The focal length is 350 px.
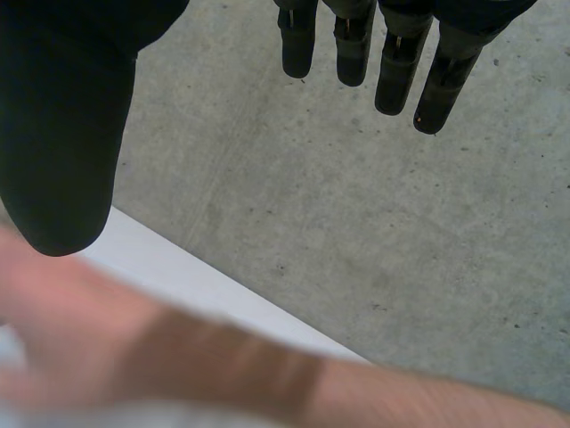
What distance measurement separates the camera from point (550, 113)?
0.583 meters

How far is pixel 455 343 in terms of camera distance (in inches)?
26.47

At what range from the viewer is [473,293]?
0.654 metres

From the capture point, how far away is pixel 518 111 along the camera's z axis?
594 millimetres

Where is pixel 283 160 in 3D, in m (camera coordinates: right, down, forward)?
(0.004, -0.102, 0.706)

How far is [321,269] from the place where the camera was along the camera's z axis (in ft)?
2.345

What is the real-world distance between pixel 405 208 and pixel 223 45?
19.06 inches

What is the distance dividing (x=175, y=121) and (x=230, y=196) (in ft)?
0.652

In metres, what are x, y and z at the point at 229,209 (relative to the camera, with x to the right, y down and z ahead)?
(-0.111, -0.002, 0.744)

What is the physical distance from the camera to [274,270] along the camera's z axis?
29.01 inches

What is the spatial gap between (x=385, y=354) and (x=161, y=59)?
2.514 ft

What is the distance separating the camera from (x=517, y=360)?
2.135 feet

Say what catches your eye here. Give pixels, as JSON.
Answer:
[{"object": "forearm", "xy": [222, 366]}]

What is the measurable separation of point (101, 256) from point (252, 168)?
13.09 inches

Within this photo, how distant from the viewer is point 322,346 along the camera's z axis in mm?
693
